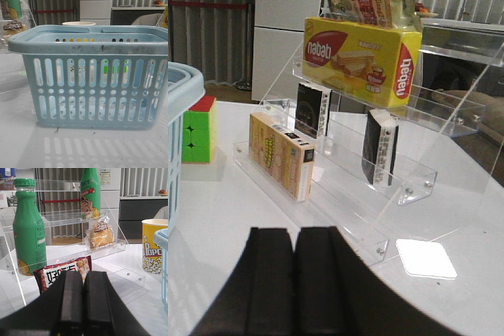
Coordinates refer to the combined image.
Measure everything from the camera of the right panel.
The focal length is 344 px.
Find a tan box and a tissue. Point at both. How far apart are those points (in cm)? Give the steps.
Tan box: pixel (281, 155), depth ≈ 49.1 cm
Tissue: pixel (380, 147), depth ≈ 37.4 cm
Offset across the image ≈ 10.9 cm
Depth offset = 49.1 - 37.4 = 11.7 cm
Total distance = sqrt(offset across the image^2 + depth offset^2) = sqrt(10.9^2 + 11.7^2) = 16.0 cm
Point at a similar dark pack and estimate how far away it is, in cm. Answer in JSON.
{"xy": [312, 109], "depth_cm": 49.9}
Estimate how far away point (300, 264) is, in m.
0.093
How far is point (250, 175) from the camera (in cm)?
54.9
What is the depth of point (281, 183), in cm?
50.7
